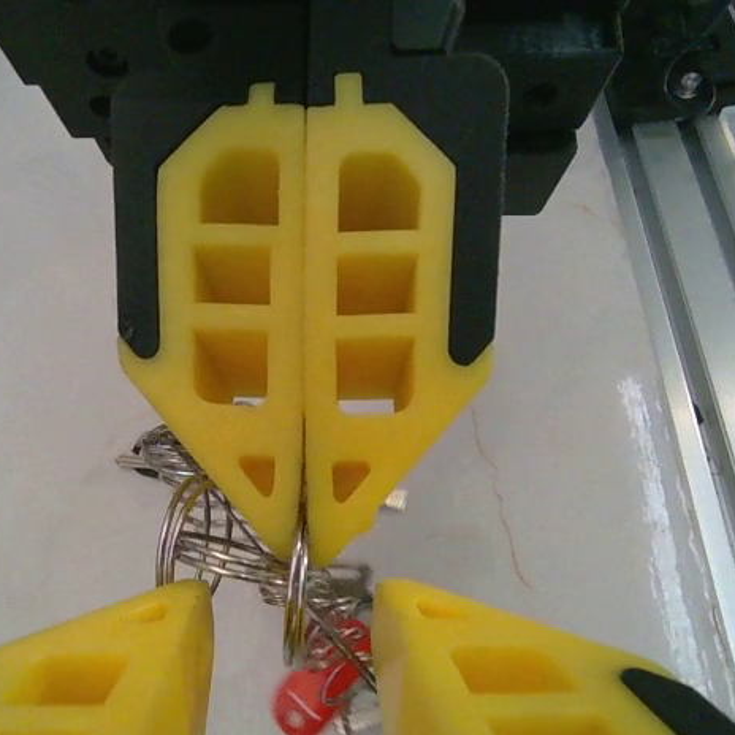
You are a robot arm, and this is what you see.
(1) Measure how far the red-tagged key at pixel 306,707 sits above or below the gripper's centerline in the wrist view. Report lengths in mm.
Solution: 136 mm down
(2) How far past the fingertips, in the pointing direction, is the red-tagged key at pixel 306,707? Report lengths in mm.
Solution: 84 mm
(3) Sideways adjustment for the red-tagged key at pixel 306,707? Report lengths in mm.
Solution: 7 mm to the right
